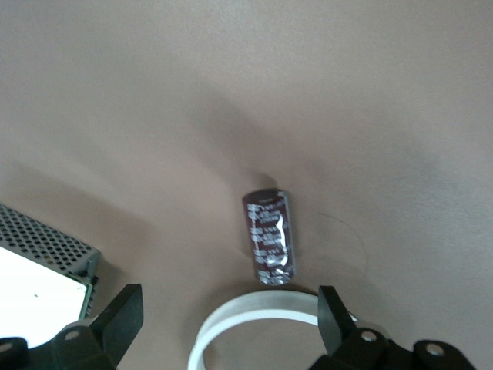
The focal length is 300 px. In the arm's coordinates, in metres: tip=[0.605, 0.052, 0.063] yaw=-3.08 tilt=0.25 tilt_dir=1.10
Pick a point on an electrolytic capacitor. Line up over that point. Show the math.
Electrolytic capacitor: pixel (268, 237)
Going straight down, the gripper lands at: (246, 241)
Error right in the picture ≈ 0.018 m
Error up in the picture ≈ 0.018 m
Picture right, in the arm's axes = (cos(yaw), sin(yaw)) = (cos(-3.08), sin(-3.08)) = (-0.998, -0.062)
Picture up, in the arm's axes = (-sin(yaw), cos(yaw)) = (0.062, -0.998)
Move = error right * picture right + error up * picture up = 0.018 * (-0.998, -0.062) + 0.018 * (0.062, -0.998) = (-0.017, -0.019) m
New position = tip + move = (0.605, 0.052) + (-0.017, -0.019) = (0.588, 0.033) m
Distance to move = sqrt((-0.017)^2 + (-0.019)^2) = 0.025 m
Lined up already (within 0.02 m)? 0.025 >= 0.02, so no
